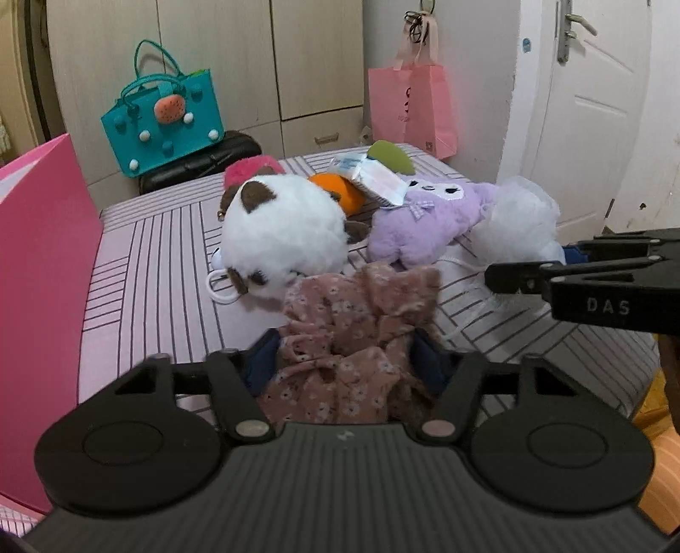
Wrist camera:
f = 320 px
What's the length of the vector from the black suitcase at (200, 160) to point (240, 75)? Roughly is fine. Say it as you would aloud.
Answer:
Three hundred thirty-two millimetres.
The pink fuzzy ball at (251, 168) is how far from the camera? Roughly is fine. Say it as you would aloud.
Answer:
Two hundred fifty-three millimetres.
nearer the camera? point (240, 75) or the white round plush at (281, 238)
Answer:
The white round plush at (281, 238).
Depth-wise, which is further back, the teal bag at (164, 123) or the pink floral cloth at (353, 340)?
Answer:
The teal bag.
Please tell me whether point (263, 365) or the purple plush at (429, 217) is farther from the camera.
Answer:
The purple plush at (429, 217).
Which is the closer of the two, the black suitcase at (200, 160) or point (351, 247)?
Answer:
Point (351, 247).
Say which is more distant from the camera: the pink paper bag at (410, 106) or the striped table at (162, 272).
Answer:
The pink paper bag.
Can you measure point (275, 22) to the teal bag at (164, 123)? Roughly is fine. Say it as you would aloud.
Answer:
Four hundred eighty-two millimetres.
